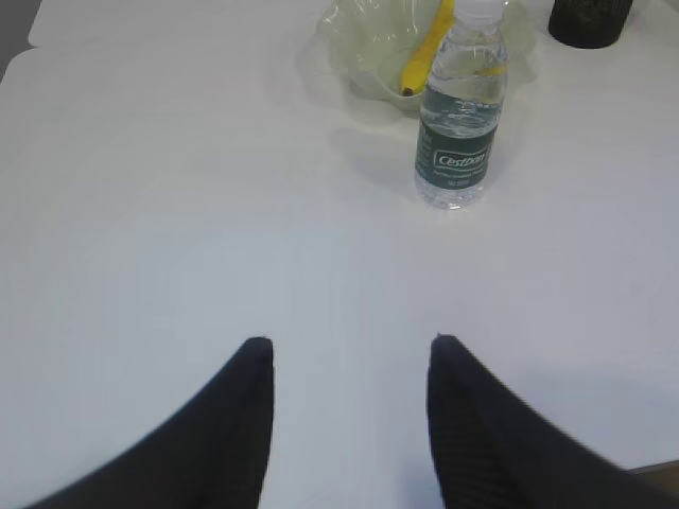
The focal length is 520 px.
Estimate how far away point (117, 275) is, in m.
0.420
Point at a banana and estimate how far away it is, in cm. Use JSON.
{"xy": [416, 71], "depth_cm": 50.4}
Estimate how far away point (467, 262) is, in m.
0.409
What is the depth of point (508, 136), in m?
0.499
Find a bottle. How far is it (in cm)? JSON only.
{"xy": [465, 90], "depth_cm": 35.8}
